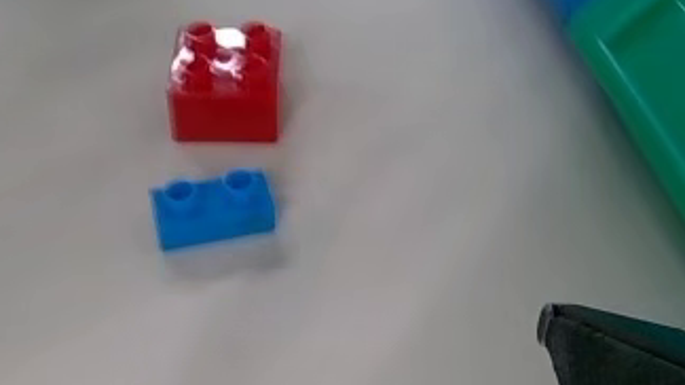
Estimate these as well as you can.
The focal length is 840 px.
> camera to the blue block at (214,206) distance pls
8.7 in.
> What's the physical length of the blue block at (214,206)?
1.2 in.
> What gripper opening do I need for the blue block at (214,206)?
0.7 in.
